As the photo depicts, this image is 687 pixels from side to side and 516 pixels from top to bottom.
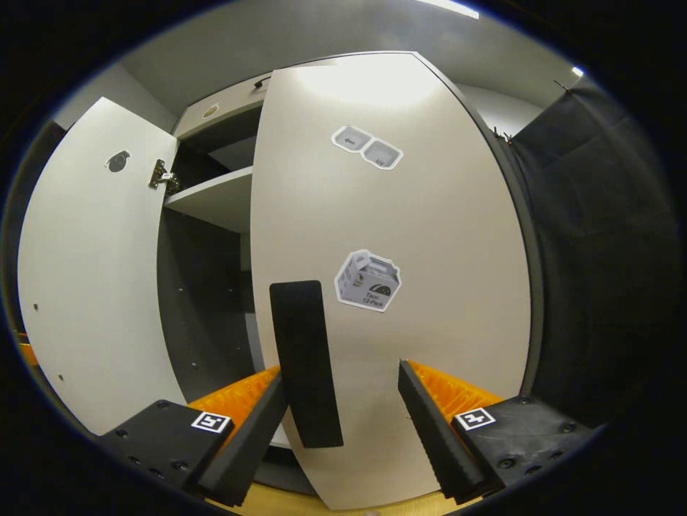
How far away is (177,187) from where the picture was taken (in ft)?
1.05

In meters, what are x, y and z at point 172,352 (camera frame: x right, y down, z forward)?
(-0.279, 0.171, 0.265)

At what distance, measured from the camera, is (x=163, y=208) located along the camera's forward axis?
29.7 centimetres

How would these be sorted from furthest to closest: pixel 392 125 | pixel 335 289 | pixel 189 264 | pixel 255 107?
pixel 189 264 → pixel 255 107 → pixel 392 125 → pixel 335 289

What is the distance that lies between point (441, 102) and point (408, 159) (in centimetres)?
12.8

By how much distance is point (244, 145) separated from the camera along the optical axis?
1.331ft

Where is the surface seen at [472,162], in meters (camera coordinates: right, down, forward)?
(0.121, -0.102, 0.173)

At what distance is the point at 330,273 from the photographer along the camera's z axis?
0.497 ft

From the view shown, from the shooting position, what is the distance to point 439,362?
145 mm

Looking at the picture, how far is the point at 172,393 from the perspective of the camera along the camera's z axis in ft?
0.74

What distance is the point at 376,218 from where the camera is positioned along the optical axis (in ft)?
0.52

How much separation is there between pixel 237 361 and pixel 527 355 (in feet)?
1.74

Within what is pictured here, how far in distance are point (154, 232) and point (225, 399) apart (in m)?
0.33

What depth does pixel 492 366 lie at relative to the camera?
0.473 feet

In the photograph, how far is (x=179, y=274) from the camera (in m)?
0.33

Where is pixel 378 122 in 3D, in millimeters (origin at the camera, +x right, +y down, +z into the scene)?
(33, -142, 175)

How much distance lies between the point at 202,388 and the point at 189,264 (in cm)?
26.7

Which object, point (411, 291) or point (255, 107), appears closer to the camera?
point (411, 291)

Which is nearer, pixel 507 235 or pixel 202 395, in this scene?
pixel 507 235

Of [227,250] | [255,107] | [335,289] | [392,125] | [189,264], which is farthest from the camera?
[227,250]

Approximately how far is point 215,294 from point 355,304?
388 mm

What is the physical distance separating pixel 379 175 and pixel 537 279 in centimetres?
17.5

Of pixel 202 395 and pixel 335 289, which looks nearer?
pixel 335 289
